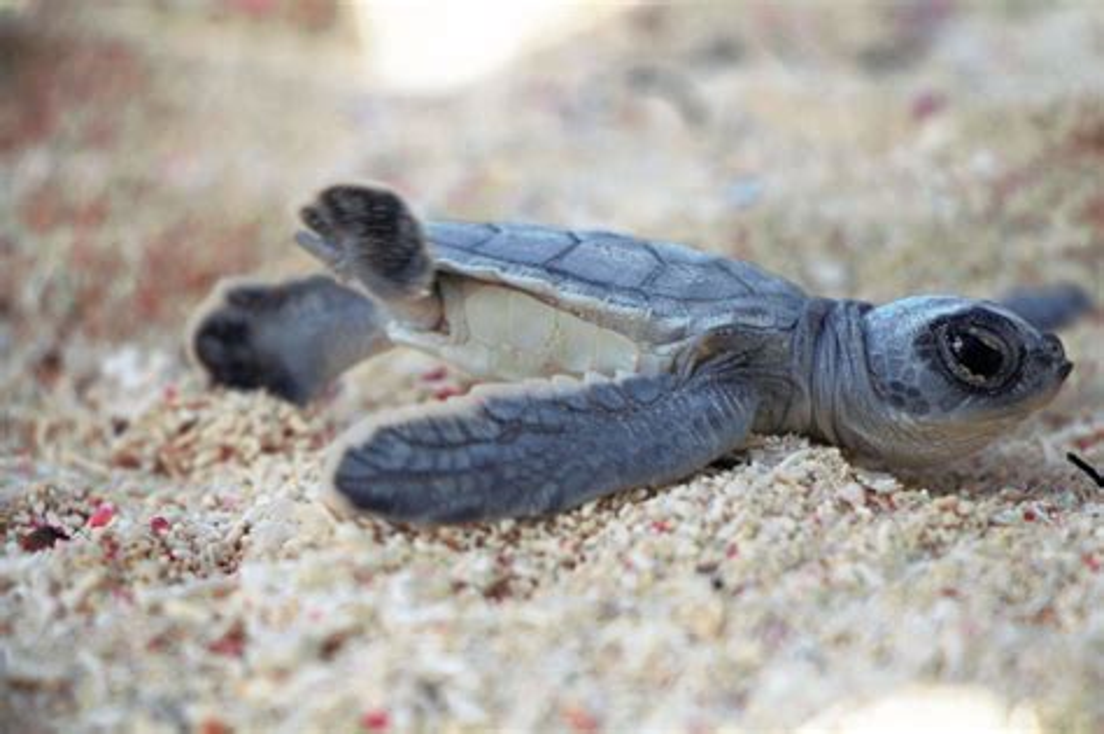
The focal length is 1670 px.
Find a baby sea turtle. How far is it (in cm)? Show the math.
Location: (611, 362)
Opposite edges: (192, 341), (1065, 376)
Size in the image = √((1065 − 192)² + (376 − 341)²) = 874 px
Physical size ≈ 9.0 cm
Depth = focal length × physical size ÷ size in the image = 1670 × 9.0 ÷ 874 = 17.2 cm
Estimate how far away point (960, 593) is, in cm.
14.2
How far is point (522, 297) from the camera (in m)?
0.177
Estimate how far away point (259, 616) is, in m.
0.142
